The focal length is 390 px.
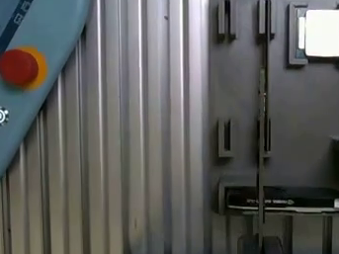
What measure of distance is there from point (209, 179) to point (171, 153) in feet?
0.148

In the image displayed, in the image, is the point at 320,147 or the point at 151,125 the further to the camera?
the point at 151,125

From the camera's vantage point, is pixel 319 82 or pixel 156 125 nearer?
pixel 319 82

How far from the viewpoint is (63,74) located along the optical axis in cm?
39.8

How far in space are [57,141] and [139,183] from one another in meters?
0.090

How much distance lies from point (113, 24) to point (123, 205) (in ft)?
0.582

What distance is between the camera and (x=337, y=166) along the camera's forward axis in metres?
0.353

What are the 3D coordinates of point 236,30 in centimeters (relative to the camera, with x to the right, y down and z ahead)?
(6.0, -8.7, 34.5)

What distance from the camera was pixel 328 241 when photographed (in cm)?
36.5

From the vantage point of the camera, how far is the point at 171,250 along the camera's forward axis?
385 millimetres

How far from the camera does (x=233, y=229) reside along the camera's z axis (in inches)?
14.84

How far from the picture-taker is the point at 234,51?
0.366 metres

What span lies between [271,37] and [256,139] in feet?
0.319

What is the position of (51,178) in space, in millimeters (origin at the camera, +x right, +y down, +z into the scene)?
(-114, 51, 401)

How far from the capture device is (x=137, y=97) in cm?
38.7

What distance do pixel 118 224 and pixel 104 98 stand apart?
4.93 inches

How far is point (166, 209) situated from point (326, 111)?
182mm

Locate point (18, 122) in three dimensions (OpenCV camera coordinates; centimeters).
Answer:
(-13.3, -0.4, 36.8)

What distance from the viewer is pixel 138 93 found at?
1.269 ft

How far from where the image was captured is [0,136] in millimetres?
371

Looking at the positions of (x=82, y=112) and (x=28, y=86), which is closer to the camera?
(x=28, y=86)
